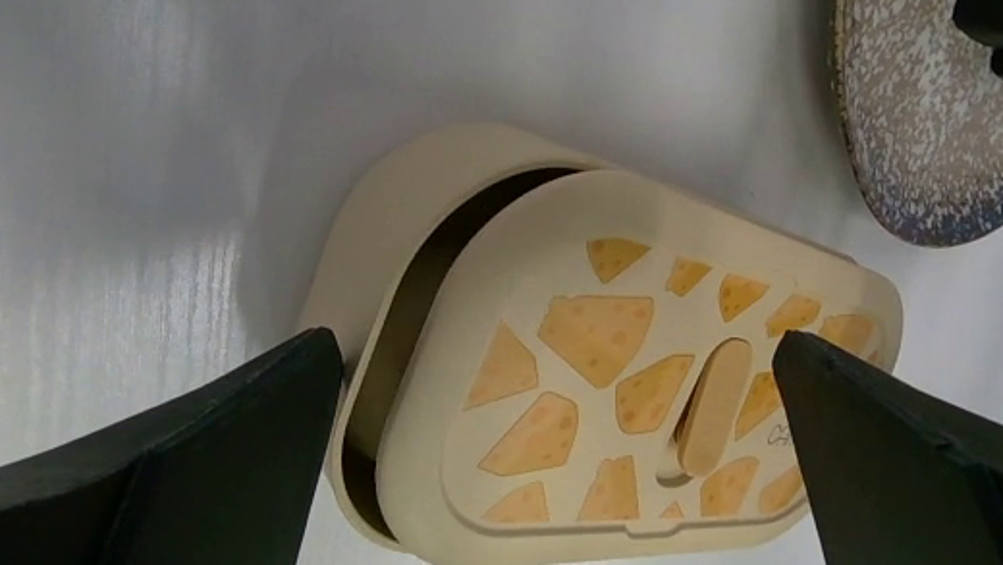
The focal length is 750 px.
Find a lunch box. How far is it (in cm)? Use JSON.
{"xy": [558, 326], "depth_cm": 16.7}
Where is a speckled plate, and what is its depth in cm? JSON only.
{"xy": [957, 149], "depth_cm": 32.7}
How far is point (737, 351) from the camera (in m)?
0.21
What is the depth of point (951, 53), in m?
0.30
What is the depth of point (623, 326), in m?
0.18
